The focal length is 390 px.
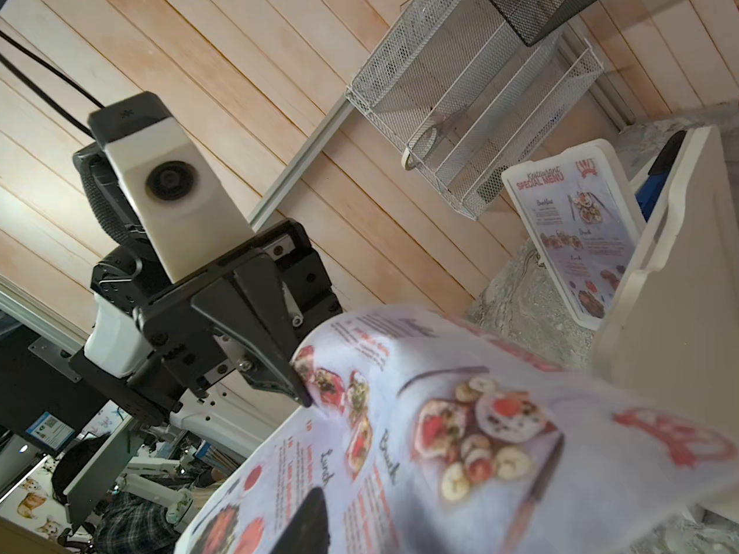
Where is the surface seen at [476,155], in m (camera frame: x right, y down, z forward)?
(0.195, -0.204, 0.694)

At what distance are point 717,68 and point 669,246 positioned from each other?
0.553 m

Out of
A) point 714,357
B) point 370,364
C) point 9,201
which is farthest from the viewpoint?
point 9,201

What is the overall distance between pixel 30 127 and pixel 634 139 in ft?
3.567

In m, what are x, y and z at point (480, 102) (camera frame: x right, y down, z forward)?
(0.208, -0.303, 0.718)

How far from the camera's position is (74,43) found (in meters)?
0.745

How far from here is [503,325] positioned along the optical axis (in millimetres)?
664

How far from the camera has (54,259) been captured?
0.820 m

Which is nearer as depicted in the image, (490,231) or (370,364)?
(370,364)

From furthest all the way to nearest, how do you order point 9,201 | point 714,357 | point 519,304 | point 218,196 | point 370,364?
point 9,201
point 519,304
point 714,357
point 218,196
point 370,364

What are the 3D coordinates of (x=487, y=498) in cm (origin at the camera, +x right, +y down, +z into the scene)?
(2.2, 3.9, 7.1)

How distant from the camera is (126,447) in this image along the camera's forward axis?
3.370 feet

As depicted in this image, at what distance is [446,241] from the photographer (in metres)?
0.844

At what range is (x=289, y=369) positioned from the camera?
0.173m

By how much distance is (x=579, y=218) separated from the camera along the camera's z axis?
1.251 ft

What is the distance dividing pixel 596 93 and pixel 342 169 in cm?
53.3

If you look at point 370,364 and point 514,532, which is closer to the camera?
point 514,532

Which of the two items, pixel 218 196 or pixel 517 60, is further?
pixel 517 60

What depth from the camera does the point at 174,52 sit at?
0.752m

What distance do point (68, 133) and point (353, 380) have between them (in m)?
0.870

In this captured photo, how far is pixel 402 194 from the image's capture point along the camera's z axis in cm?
82.0

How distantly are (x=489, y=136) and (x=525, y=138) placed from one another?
2.70 inches

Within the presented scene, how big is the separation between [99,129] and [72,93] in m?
0.759
